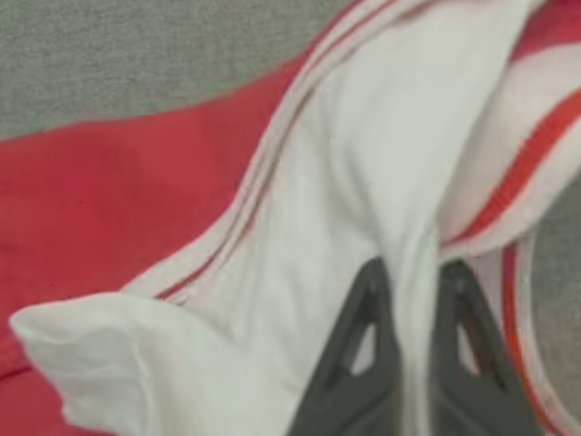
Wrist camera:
Could you estimate how far the point at (105, 245) is from the camera? -> around 21.6 cm
Could you estimate how far the point at (163, 193) is from the camera? -> around 21.7 cm
Could you estimate how far the point at (154, 217) is from the camera? -> around 21.5 cm
Could you estimate how far the point at (297, 284) is from the camera? -> around 12.9 cm
